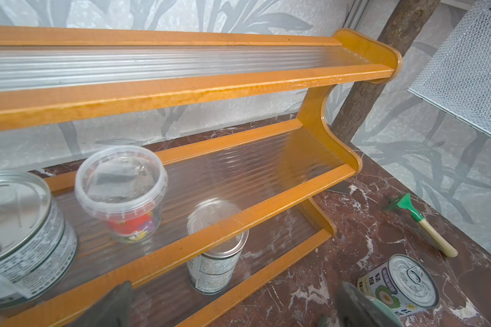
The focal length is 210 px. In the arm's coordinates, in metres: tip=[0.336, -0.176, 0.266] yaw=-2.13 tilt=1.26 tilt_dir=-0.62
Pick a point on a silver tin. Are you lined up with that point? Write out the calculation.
Silver tin: pixel (0, 237)
Spot straight below the gripper: below the image
Gap right in the image ~ -0.141 m
Gap up in the image ~ 0.037 m
Image right, in the arm's axes = (cos(yaw), sin(yaw)) = (cos(-2.13), sin(-2.13)) = (-0.531, -0.848)
Image up, in the arm's axes = (-sin(yaw), cos(yaw)) = (0.848, -0.531)
Move = gap right * image right + gap up * image up = -0.141 * (-0.531, -0.848) + 0.037 * (0.848, -0.531) = (0.106, 0.100) m
Target = tip + move = (0.336, -0.176) + (0.106, 0.100) = (0.442, -0.076) m
Distance to move = sqrt(0.106**2 + 0.100**2) = 0.146 m
Lined up (within 0.02 m)? 0.146 >= 0.02, so no
